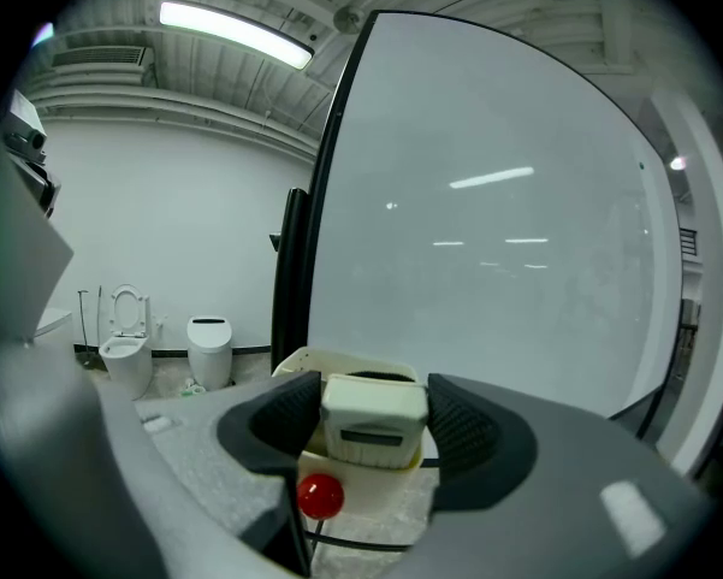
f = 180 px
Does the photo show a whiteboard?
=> yep
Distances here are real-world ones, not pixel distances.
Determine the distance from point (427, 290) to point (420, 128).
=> 18.4 cm
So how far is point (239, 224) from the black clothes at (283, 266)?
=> I can't spot any black clothes.
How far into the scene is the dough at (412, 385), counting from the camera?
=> The camera can't see the dough from here.
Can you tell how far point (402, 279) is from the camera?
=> 16.9 cm
